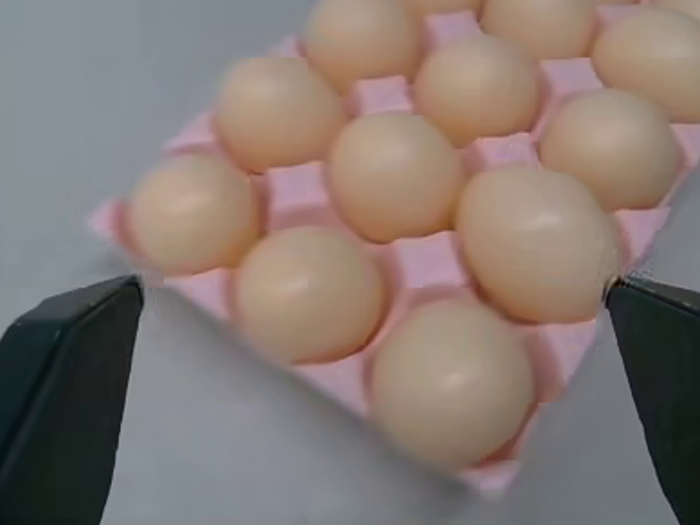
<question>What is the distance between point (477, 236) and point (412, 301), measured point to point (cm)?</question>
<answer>roughly 2.4 centimeters</answer>
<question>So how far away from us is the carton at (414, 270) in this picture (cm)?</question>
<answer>roughly 19.1 centimeters</answer>
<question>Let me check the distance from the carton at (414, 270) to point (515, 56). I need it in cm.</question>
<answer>roughly 8.3 centimeters</answer>
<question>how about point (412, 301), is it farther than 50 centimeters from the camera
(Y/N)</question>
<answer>N</answer>
